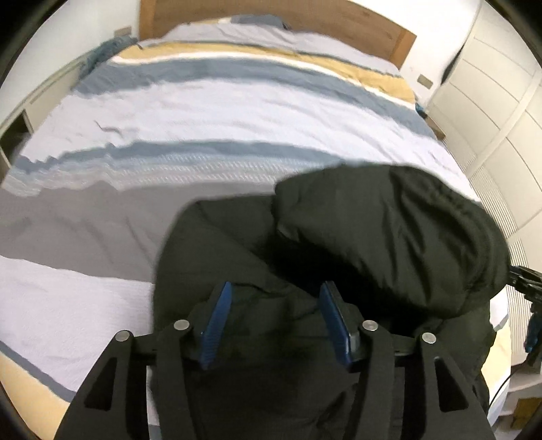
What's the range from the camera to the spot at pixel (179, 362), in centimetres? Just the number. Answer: 5.3
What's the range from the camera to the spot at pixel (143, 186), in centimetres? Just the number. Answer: 27.0
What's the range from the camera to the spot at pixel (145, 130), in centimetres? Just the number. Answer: 33.1
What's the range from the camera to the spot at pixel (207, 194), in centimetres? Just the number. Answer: 28.6
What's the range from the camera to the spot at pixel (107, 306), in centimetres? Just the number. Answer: 17.9
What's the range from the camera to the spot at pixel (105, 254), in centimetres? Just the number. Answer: 20.7
